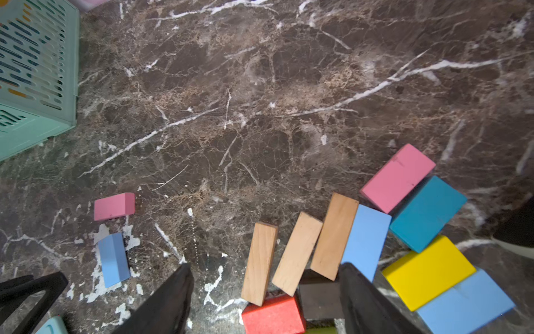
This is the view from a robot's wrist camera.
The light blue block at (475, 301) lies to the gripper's right.
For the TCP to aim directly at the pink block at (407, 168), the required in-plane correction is 132 mm to the right and 8 mm up.
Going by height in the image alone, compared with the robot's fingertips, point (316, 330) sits lower.
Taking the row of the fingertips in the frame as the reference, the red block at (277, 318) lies below it.
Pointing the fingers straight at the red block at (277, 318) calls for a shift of 11 mm to the right and 121 mm down.
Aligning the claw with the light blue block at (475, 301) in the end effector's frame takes 166 mm to the right and 67 mm down.
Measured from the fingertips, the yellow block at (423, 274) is 154 mm away.
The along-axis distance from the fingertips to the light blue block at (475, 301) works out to 27 mm.
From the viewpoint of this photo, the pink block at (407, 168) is 175 mm away.
